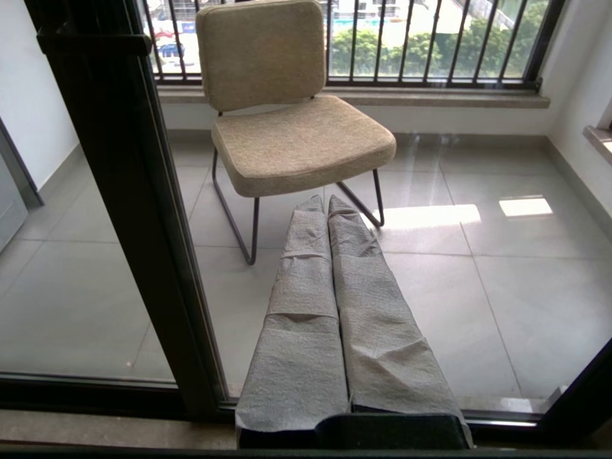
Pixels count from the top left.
> Looking at this photo, what's the depth of the point at 541,347, in centimeters?
130 cm
> How far off is the chair at 290,134 from whoever took this picture, in centimeters?
155 cm
> Roughly how far is the chair at 290,134 from the point at 479,354 in the actual scene, in centimeters?
98 cm
